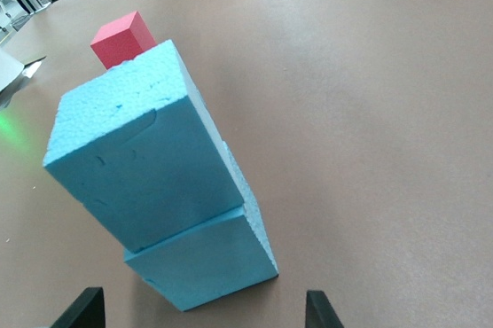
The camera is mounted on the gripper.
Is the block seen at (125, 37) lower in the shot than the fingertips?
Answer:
No.
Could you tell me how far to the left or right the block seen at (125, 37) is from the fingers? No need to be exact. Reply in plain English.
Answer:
The left/right gap between the gripper fingers and the block seen at (125, 37) measures 116 mm left.
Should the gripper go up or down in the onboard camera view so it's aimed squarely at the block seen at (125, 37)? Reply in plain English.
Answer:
To point straight at the block seen at (125, 37), the robot's hand shifts in its camera picture up.
